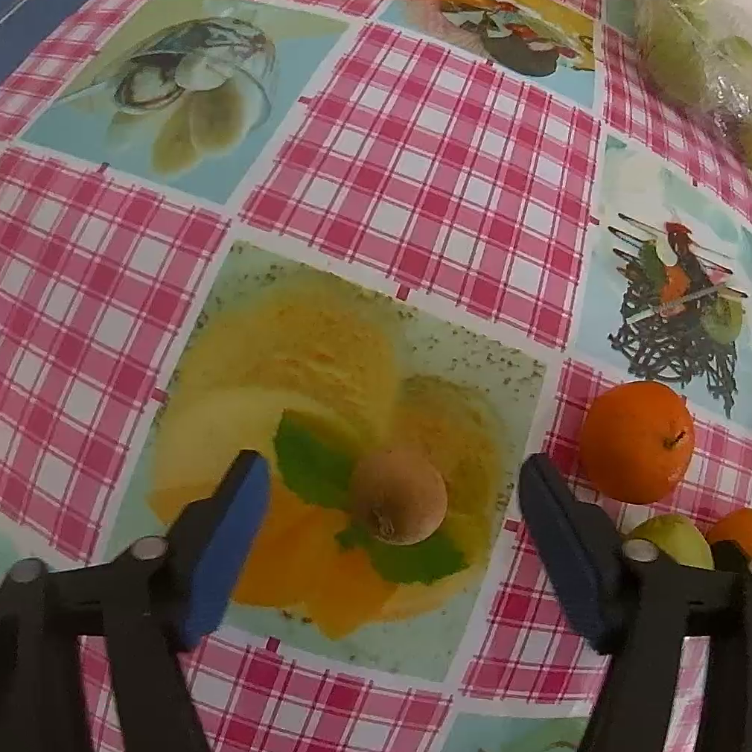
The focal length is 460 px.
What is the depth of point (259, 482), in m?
0.096
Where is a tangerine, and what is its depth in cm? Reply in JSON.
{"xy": [636, 438], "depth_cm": 11.6}
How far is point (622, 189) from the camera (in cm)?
17.8
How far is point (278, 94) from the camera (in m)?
0.160
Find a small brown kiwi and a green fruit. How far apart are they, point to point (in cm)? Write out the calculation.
Small brown kiwi: pixel (396, 488), depth: about 10.8 cm
Green fruit: pixel (669, 532), depth: about 11.1 cm
Gap across the image: about 8.7 cm
Depth gap = 11.1 - 10.8 = 0.3 cm
Total distance = sqrt(gap across the image^2 + depth gap^2) = sqrt(8.7^2 + 0.3^2) = 8.7 cm
